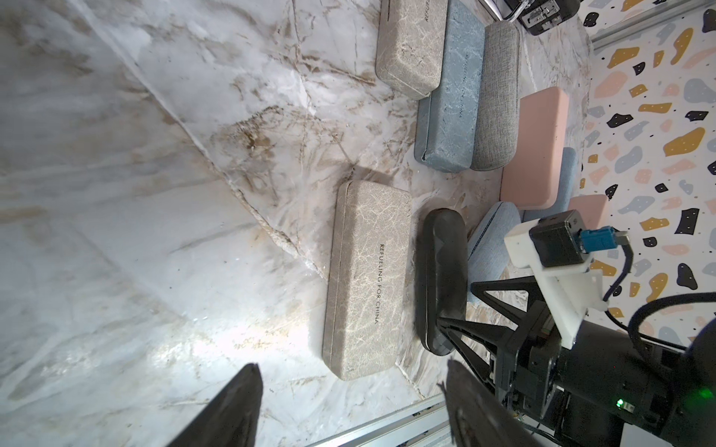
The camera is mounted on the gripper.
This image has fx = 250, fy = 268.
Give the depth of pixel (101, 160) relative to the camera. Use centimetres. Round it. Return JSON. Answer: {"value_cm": 14}
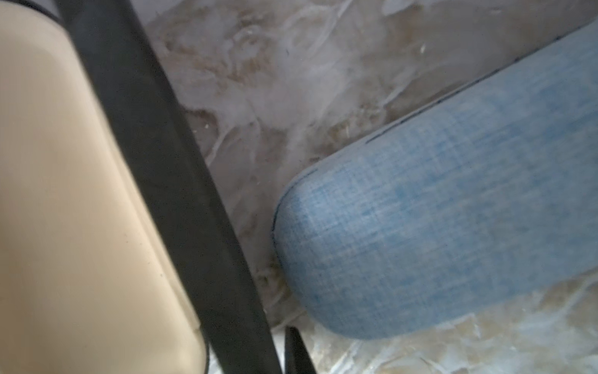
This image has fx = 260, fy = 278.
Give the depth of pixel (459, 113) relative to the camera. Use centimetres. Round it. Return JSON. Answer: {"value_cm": 8}
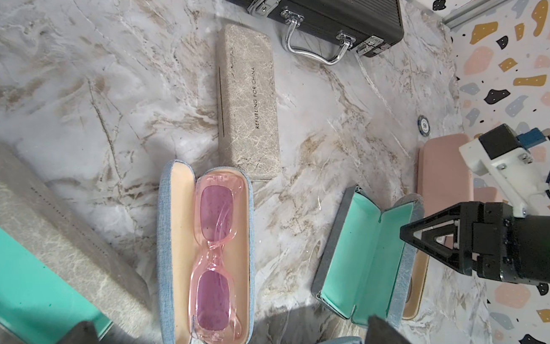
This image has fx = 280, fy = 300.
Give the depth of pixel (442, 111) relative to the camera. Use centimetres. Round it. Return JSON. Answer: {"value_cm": 67}
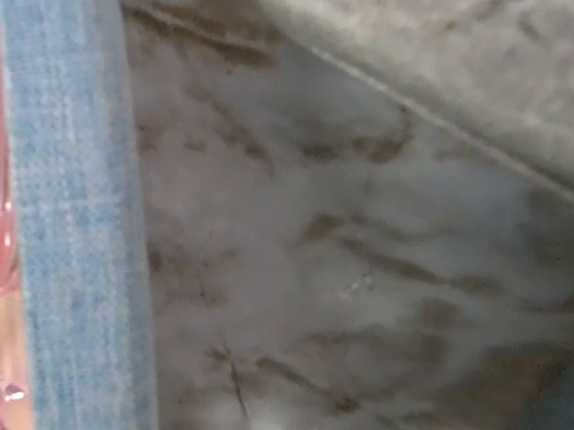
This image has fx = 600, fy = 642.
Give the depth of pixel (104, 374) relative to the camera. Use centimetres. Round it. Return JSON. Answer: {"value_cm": 7}
